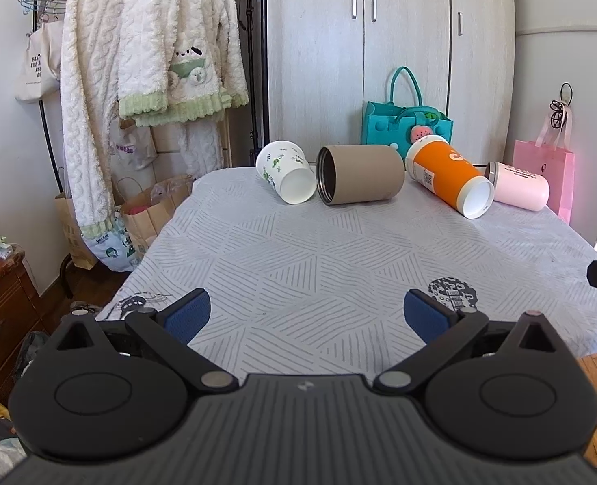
I'd like the distance from the camera to the white printed paper cup seen at column 285, row 171.
Answer:
36.6 centimeters.
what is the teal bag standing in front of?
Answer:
the pale wardrobe doors
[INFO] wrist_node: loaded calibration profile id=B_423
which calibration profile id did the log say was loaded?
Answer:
B_423
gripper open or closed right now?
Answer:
It's open, with a wide gap between the two fingers.
What depth would a depth sensor at the camera report for pixel column 493, row 233?
Answer:
32.4 centimeters.
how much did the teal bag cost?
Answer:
Can't tell its price from a photo.
